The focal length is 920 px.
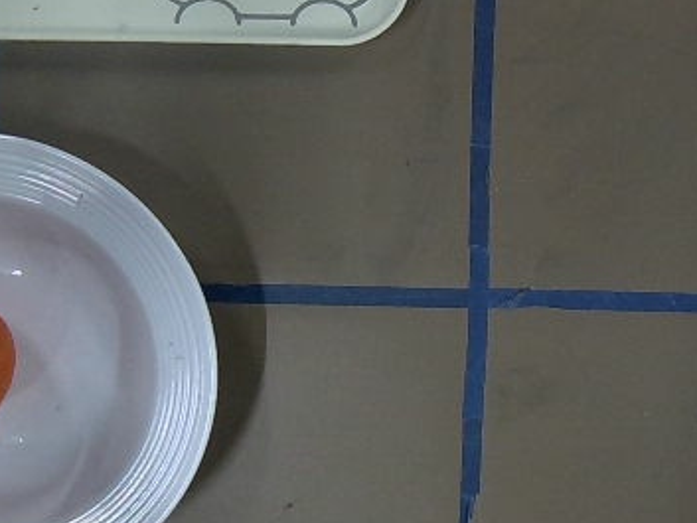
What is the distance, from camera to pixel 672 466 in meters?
0.463

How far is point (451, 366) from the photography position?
468 mm

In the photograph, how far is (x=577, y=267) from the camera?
1.499 feet

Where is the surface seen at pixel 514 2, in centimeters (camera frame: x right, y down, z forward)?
(8.1, -12.8, 44.6)

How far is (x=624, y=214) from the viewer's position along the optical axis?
1.483 feet

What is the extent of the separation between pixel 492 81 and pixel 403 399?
16.7 cm

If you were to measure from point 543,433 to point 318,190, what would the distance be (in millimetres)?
170

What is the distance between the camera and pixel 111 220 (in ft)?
1.458

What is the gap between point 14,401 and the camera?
485 millimetres

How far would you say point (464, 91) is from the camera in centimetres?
45.3

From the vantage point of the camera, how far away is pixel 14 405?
48.5 centimetres

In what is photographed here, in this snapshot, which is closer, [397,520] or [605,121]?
[605,121]

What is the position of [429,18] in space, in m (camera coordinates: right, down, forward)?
(0.040, -0.120, 0.451)

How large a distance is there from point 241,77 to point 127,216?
8.8cm

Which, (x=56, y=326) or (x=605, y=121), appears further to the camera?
(x=56, y=326)

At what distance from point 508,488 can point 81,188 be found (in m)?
0.257

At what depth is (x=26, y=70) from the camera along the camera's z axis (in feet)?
1.548

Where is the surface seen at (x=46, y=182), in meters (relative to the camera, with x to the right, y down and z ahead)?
(-0.139, -0.037, 0.445)

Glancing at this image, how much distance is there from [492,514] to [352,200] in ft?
0.585

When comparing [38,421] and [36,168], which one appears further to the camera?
[38,421]

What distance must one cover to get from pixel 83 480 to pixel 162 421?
5.4cm
